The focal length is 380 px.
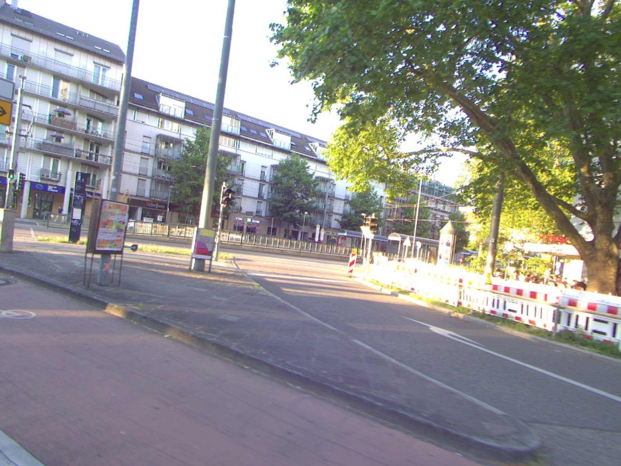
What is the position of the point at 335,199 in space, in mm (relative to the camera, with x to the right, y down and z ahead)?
(4602, -5849, 71067)

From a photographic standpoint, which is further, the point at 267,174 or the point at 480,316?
the point at 267,174

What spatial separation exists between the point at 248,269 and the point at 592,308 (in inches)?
449

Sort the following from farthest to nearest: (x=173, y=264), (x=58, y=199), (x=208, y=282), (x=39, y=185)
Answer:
1. (x=58, y=199)
2. (x=39, y=185)
3. (x=173, y=264)
4. (x=208, y=282)

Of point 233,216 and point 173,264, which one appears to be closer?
point 173,264

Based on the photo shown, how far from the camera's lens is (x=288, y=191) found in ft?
188

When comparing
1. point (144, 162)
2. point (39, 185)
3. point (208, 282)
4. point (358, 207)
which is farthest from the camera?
point (358, 207)

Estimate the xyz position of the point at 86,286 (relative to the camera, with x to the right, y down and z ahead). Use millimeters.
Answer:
(-3959, 913, 6595)

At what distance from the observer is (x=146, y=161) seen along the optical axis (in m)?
50.8

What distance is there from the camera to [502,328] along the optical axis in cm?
1006

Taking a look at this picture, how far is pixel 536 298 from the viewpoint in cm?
1027

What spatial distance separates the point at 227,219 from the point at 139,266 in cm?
4825

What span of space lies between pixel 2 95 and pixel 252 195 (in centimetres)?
5049

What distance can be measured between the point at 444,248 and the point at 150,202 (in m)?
37.3

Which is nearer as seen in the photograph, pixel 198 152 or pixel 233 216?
pixel 198 152

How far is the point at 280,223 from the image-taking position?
209 ft

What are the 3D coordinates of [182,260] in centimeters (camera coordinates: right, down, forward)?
(-509, 104, 1506)

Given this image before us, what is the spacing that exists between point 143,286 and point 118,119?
309cm

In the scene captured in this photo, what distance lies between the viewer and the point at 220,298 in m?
7.53

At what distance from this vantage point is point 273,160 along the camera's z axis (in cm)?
6249

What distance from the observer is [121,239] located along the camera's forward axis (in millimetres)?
7083

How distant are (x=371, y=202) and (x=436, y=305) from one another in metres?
57.1

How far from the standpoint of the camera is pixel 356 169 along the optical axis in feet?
63.7
